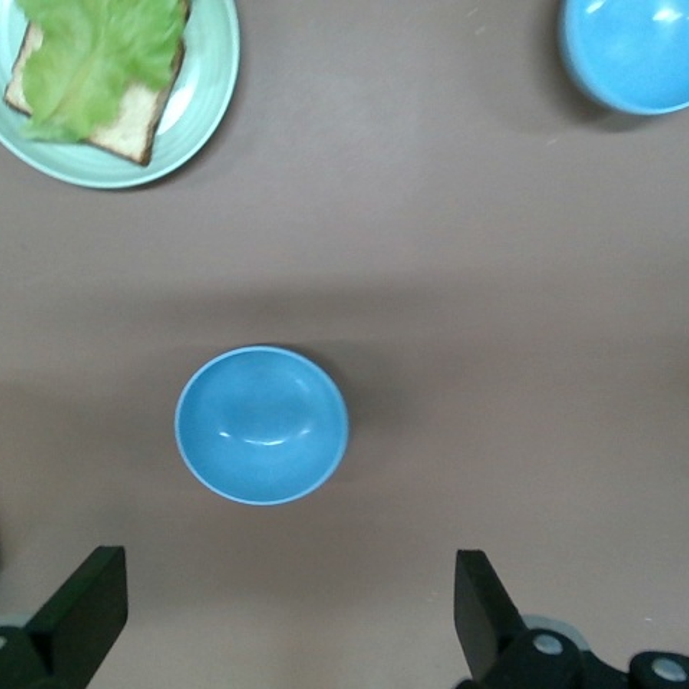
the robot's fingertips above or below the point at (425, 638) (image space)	Above
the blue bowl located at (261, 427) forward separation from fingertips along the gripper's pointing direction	32 centimeters
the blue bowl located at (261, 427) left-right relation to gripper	Left
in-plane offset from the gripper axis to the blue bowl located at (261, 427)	Left by 5 centimeters; down by 3 centimeters
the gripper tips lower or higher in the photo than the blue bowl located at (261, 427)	Lower
